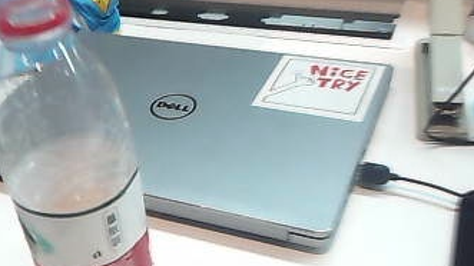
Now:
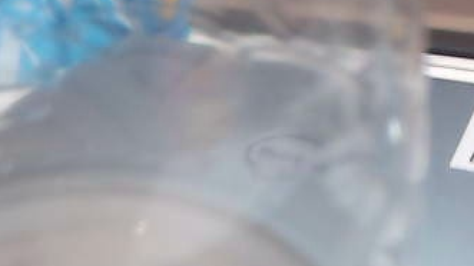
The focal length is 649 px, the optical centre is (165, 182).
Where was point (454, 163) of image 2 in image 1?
[254, 103]
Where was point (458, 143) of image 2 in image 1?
[259, 91]
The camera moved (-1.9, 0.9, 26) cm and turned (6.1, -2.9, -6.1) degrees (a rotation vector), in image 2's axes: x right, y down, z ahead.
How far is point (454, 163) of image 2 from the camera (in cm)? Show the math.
Match in image 1: (254, 103)
Lens distortion: small
With the camera's turn undone = (254, 103) rotated by (-6.1, 2.9, 6.1) degrees = (291, 184)
Shift in x = 291 − 454 = -163 px
Pixels from centre = 291 − 165 = 126 px
Depth = (focal length × move right − pixels from centre × move ahead) / shift = (649 × (-1.9) − 126 × 26) / (-163) = (-1233.1 − 3276) / (-163) = -4509.1 / (-163) = 27.7 cm
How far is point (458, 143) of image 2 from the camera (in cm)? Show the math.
Match in image 1: (259, 91)
Lens distortion: small
With the camera's turn undone = (259, 91) rotated by (-6.1, 2.9, 6.1) degrees = (297, 172)
Shift in x = 297 − 458 = -161 px
Pixels from centre = 297 − 165 = 132 px
Depth = (focal length × move right − pixels from centre × move ahead) / shift = (649 × (-1.9) − 132 × 26) / (-161) = (-1233.1 − 3432) / (-161) = -4665.1 / (-161) = 29.0 cm
